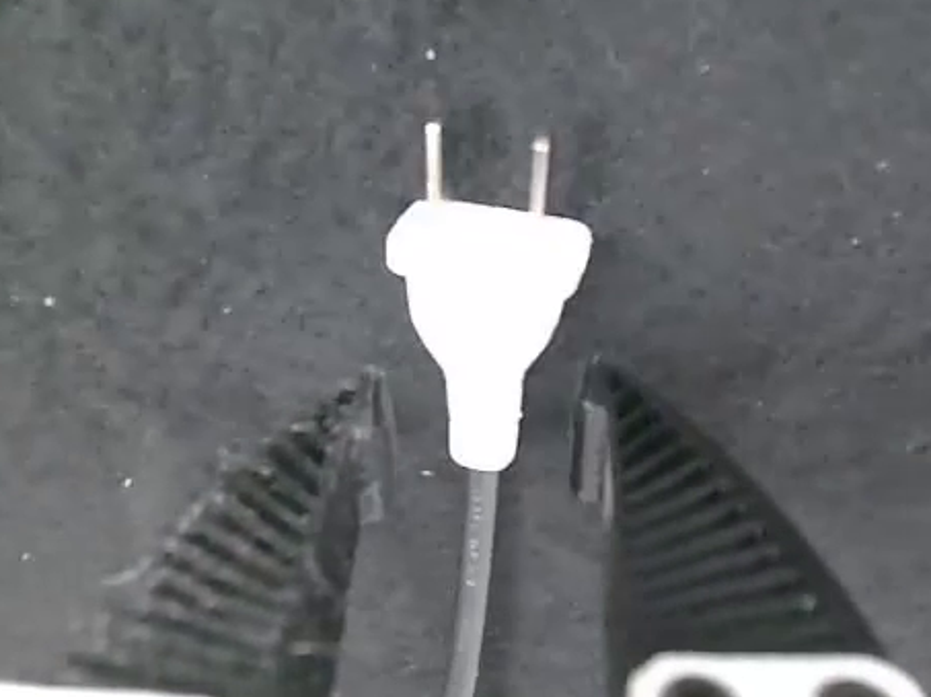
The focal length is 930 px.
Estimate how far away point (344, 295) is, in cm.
13.0
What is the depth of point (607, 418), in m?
0.118
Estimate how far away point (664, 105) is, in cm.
11.5
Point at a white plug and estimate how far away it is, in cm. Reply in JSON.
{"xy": [490, 274], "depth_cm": 11.1}
